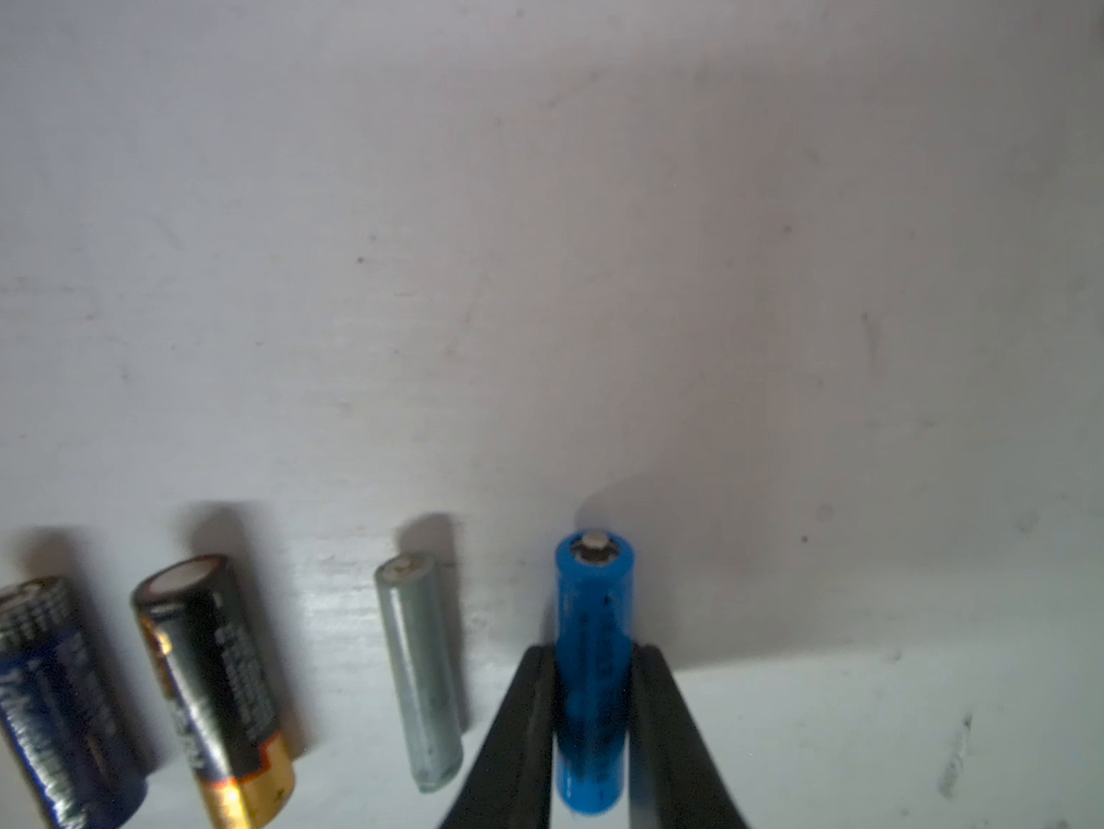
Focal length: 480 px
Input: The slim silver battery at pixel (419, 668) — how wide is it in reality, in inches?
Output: around 0.4 in
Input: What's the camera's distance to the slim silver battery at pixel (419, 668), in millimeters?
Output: around 87 mm
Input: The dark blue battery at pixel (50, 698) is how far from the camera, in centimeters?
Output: around 8.5 cm
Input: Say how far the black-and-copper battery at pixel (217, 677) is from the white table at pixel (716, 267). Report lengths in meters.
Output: around 0.107 m
